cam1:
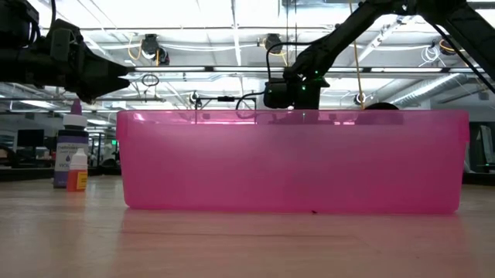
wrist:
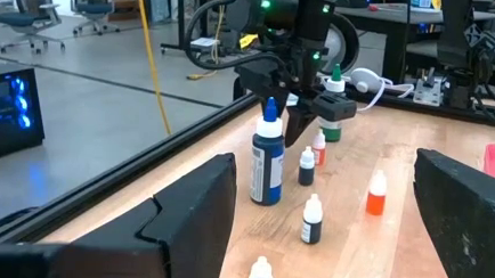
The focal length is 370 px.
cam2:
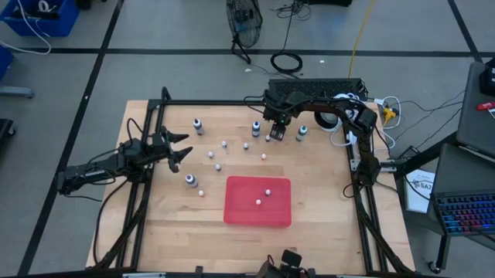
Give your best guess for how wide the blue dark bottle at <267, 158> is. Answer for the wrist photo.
about 1.3 in
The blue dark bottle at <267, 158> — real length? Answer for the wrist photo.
about 4.6 in
